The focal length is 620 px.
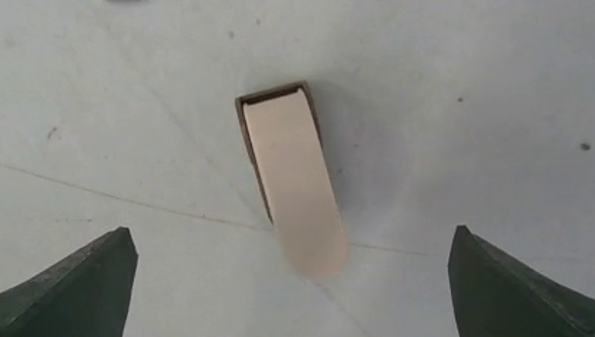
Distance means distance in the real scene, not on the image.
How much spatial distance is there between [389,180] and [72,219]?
0.130 meters

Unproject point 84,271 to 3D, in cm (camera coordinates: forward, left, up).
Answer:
(11.1, 3.8, -1.9)

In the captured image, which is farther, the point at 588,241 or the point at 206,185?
the point at 588,241

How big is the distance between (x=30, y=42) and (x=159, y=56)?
0.044 meters

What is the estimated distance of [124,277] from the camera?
13.7 centimetres

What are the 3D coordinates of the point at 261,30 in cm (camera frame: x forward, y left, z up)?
(22.4, 1.3, 5.0)

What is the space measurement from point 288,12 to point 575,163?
0.143m

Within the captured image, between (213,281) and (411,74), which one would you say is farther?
(213,281)

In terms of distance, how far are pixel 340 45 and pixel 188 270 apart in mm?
115

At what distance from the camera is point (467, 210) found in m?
0.273

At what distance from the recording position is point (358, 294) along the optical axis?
28.6 centimetres

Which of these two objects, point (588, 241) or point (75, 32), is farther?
point (588, 241)

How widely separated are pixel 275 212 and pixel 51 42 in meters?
0.099

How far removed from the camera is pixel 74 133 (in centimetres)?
23.2

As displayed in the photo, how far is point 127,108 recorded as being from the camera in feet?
0.756

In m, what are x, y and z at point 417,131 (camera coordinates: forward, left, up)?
(0.252, -0.048, 0.015)

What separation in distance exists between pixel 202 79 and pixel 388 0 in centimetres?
7.4

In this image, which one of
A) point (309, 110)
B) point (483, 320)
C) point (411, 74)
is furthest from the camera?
point (411, 74)

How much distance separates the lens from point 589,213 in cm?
28.4

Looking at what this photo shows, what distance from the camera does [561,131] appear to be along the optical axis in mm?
262

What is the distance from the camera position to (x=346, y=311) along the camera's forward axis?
0.289 meters

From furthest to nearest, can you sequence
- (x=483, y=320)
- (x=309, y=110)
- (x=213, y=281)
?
1. (x=213, y=281)
2. (x=309, y=110)
3. (x=483, y=320)

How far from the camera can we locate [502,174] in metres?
0.267
